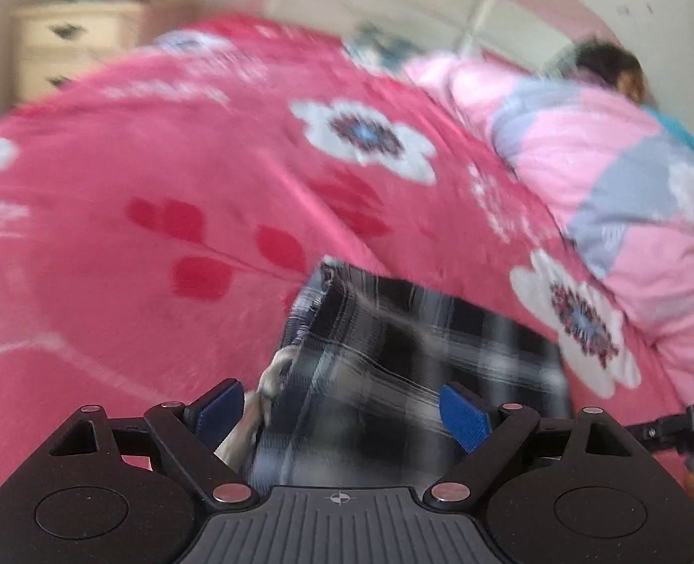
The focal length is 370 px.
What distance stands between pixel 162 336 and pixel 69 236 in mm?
124

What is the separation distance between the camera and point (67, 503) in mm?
45

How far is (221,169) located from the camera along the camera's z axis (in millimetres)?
352

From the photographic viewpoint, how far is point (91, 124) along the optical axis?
13.08 inches

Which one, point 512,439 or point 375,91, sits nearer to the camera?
point 512,439

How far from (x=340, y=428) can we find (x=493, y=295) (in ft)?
0.819

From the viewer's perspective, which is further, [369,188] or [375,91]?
[375,91]

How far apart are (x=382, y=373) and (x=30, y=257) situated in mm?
264

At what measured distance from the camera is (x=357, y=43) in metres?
0.858

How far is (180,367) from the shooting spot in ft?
0.667

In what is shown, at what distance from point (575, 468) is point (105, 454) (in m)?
0.102

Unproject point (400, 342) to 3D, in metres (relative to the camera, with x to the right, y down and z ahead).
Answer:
(0.032, 0.036, 0.222)

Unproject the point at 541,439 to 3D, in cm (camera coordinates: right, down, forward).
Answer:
(5.0, 3.9, 7.8)

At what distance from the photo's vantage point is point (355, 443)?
0.544 feet

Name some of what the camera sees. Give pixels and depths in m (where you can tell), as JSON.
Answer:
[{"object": "pink floral bedspread", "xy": [143, 212], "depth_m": 0.275}, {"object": "pale cord", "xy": [272, 380]}, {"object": "plaid garment", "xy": [420, 350], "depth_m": 0.232}, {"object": "pink quilt", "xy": [637, 172], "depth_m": 0.438}]

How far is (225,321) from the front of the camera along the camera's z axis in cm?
23.8

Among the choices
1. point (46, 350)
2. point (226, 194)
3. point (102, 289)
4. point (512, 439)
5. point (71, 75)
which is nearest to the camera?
point (512, 439)

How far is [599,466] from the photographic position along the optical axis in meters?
0.059
